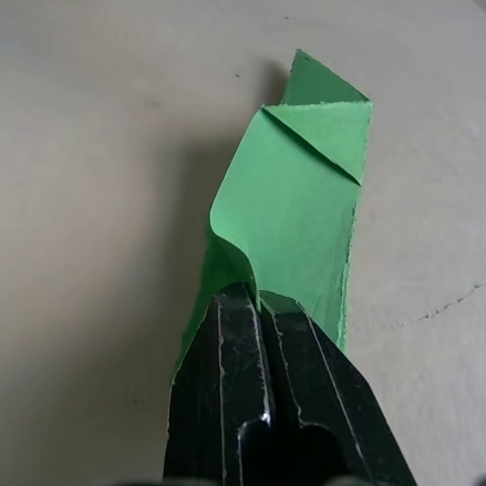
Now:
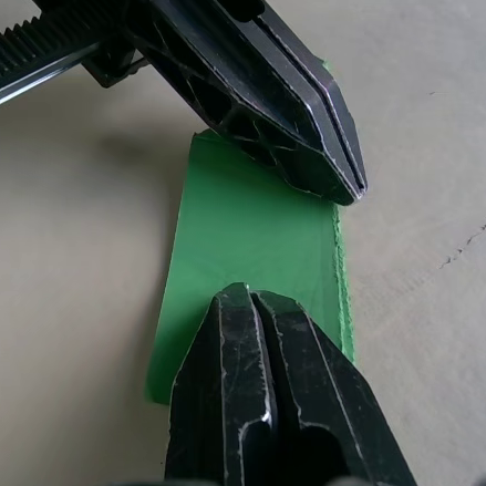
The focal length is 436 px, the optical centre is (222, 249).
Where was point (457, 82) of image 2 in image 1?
[460, 181]
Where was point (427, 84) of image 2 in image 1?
[437, 173]
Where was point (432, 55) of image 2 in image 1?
[445, 153]
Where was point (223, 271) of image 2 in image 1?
moved
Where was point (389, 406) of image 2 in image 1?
hidden
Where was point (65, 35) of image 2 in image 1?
moved
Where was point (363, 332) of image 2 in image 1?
[346, 349]
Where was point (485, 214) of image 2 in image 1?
[462, 290]
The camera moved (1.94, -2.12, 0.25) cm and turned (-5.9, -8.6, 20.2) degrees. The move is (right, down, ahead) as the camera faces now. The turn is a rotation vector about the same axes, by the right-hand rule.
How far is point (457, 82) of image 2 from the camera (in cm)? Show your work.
In image 1: (460, 181)
Lens distortion: small
Without the rotation = (460, 181) rotated by (5.9, 8.6, -20.2) degrees = (508, 24)
Shift in y = 24 − 82 = -58 px
Pixels from centre = 24 − 249 = -225 px
Depth = (focal length × move down − pixels from centre × move ahead) ÷ shift = (436 × (-2.12) − (-225) × 0.25) ÷ (-58) = (-924.32 − (-56.25)) ÷ (-58) = -868.07 ÷ (-58) = 15.0 cm
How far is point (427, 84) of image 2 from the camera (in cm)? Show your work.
In image 1: (437, 173)
Lens distortion: small
Without the rotation = (437, 173) rotated by (5.9, 8.6, -20.2) degrees = (479, 26)
Shift in y = 26 − 84 = -58 px
Pixels from centre = 26 − 249 = -223 px
Depth = (focal length × move down − pixels from centre × move ahead) ÷ shift = (436 × (-2.12) − (-223) × 0.25) ÷ (-58) = (-924.32 − (-55.75)) ÷ (-58) = -868.57 ÷ (-58) = 15.0 cm
